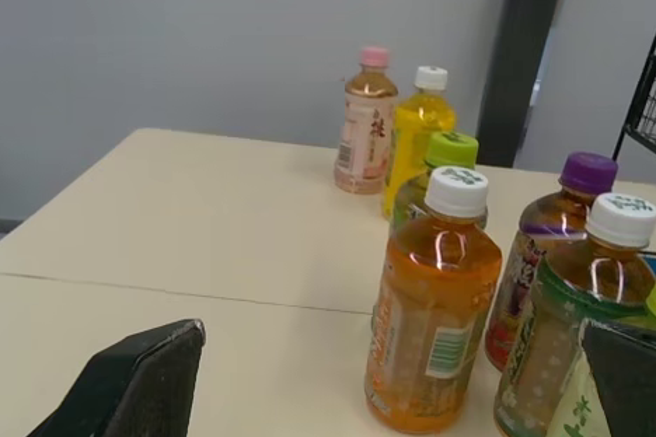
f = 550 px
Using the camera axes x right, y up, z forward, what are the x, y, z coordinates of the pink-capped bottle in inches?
0.8, 6.0, 23.5
